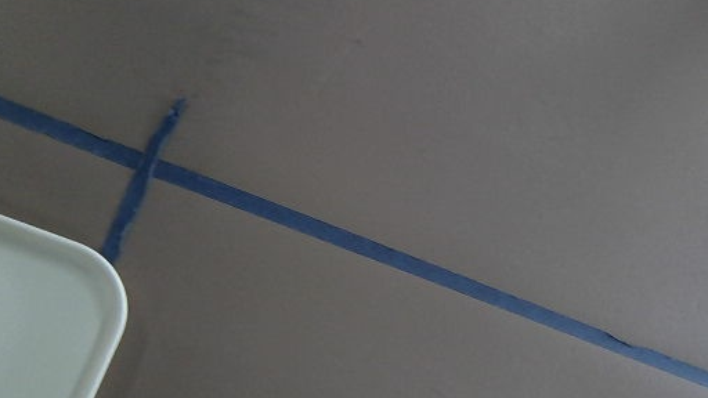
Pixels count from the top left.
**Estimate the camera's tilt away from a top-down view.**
About 18°.

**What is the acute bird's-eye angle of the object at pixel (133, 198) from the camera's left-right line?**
About 69°.

